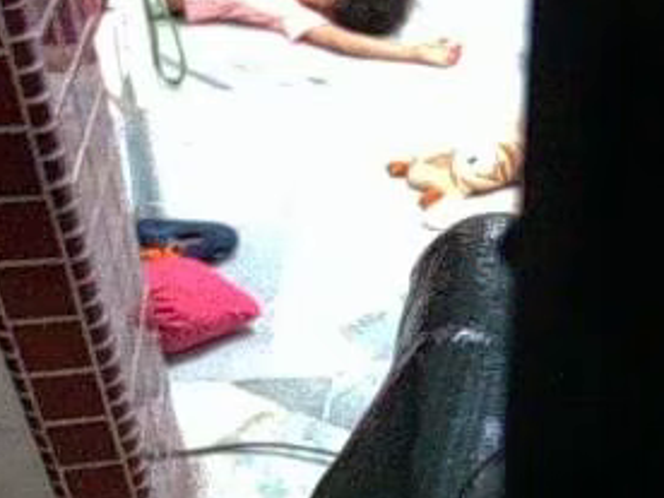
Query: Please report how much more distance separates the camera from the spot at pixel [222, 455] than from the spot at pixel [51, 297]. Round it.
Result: About 15 inches further away.
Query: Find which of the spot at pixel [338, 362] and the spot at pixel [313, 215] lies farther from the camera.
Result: The spot at pixel [313, 215] sits farther back.
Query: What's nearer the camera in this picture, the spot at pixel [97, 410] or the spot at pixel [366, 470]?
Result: It's the spot at pixel [366, 470].
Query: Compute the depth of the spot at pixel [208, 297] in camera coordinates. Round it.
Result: Looks like 48 inches.
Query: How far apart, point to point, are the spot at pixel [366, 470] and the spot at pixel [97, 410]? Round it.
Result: My estimate is 29 inches.
